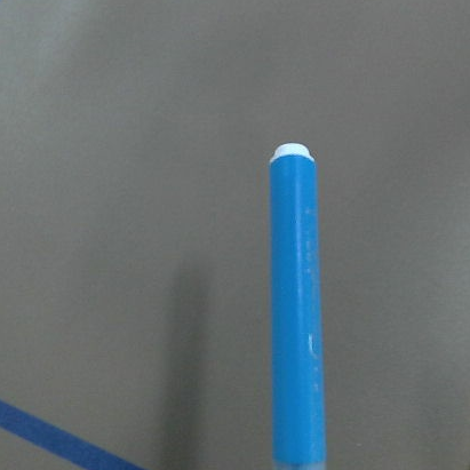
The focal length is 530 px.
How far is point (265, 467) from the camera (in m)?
0.226
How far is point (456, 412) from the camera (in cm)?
22.6
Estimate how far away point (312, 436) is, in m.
0.143
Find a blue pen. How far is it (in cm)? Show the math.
Location: (293, 174)
Opposite edges: (273, 320), (320, 320)
Size in pixels = 320 - 273 = 47 px
Real size ~ 1.4 cm
Distance = focal length * real size / size in pixels = 530 * 1.4 / 47 = 15.8 cm
